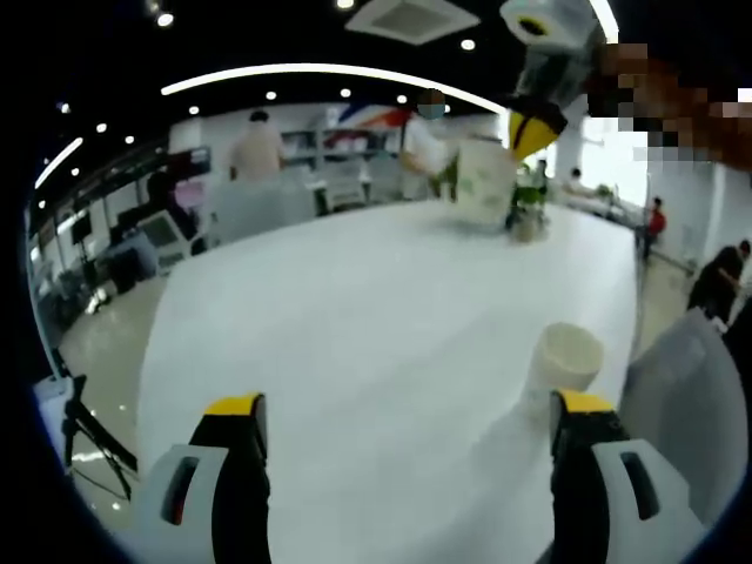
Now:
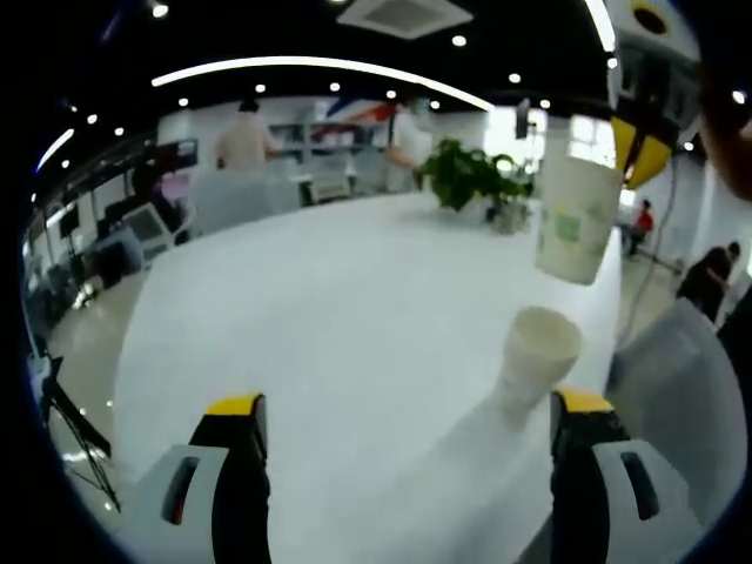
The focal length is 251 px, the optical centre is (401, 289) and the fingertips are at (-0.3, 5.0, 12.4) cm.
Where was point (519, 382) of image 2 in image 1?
[544, 393]
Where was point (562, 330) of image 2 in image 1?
[587, 346]
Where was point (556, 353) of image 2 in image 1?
[582, 367]
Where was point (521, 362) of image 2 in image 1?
[547, 374]
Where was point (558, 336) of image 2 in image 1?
[584, 352]
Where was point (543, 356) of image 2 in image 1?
[570, 370]
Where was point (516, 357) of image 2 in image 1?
[542, 370]
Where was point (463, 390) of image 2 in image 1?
[490, 402]
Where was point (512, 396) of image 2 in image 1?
[538, 407]
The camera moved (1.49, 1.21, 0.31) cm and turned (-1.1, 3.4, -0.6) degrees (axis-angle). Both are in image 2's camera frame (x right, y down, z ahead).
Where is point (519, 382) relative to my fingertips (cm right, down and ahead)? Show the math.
Same point in image 1: (544, 393)
Lens distortion: too large to triangulate
Depth by eye ≈ 19.5 cm
Right of the camera ≈ 10.5 cm
Down from the camera ≈ 8.3 cm
Offset = (right, down, depth) − fingertips = (10.5, 8.3, 19.5) − (-0.3, 5.0, 12.4) = (10.8, 3.3, 7.1) cm
Would the fingertips close on that exact spot? no
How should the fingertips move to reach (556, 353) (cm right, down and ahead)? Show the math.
Same point in image 1: (582, 367)
Lens distortion: too large to triangulate
Depth by eye ≈ 17.0 cm
Right of the camera ≈ 12.5 cm
Down from the camera ≈ 5.1 cm
Offset = (right, down, depth) − fingertips = (12.5, 5.1, 17.0) − (-0.3, 5.0, 12.4) = (12.8, 0.1, 4.6) cm
Would the fingertips close on that exact spot? no
